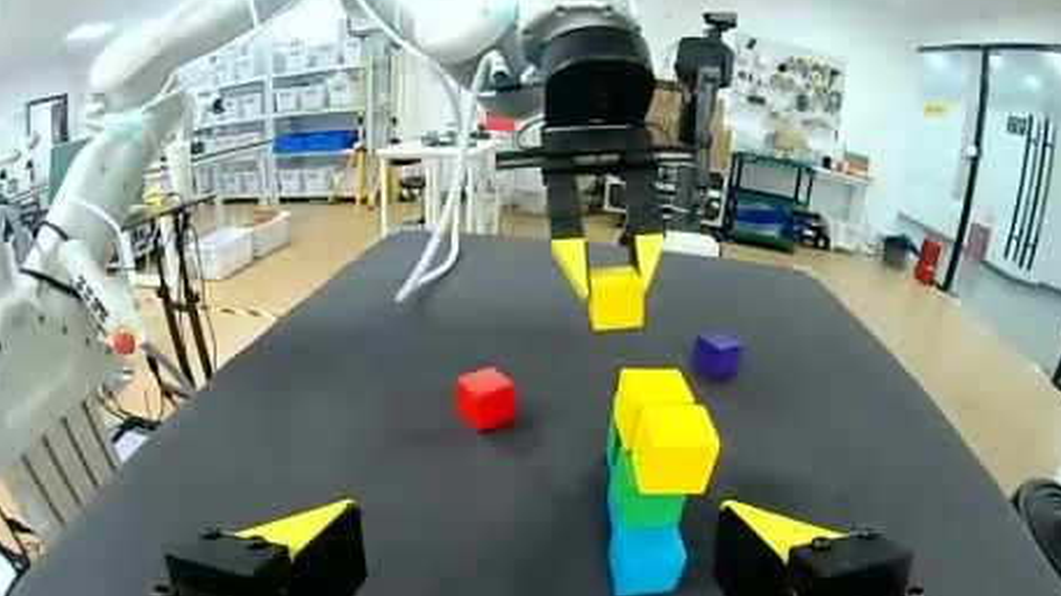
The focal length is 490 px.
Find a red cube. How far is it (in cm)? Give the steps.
Location: (482, 394)
Edges: (486, 369), (486, 429)
Size in pixels = 429 − 369 = 60 px
Real size ≈ 4.2 cm
Depth = focal length × real size ÷ size in pixels = 490 × 4.2 ÷ 60 = 34.3 cm
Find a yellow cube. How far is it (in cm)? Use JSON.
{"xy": [673, 452], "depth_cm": 19.5}
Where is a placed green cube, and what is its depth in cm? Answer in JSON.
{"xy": [638, 511], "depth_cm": 21.7}
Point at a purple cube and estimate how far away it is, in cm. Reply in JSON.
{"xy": [715, 352], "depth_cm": 40.6}
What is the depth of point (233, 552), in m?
0.063
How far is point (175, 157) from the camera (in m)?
1.026
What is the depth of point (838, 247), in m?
4.116
